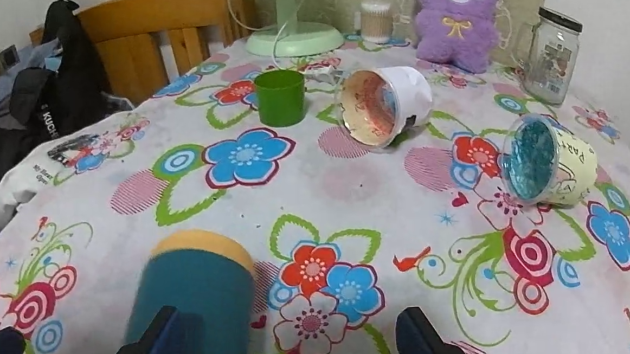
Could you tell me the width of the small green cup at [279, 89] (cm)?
4.6 cm

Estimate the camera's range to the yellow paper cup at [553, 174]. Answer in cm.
19.1 cm

